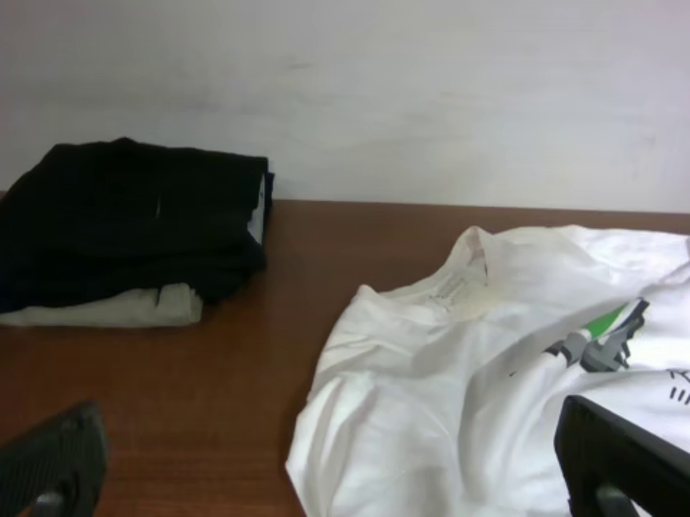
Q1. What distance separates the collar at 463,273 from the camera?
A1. about 0.449 m

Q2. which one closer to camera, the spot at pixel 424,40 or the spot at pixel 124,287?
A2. the spot at pixel 124,287

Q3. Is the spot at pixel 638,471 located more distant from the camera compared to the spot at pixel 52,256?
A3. no

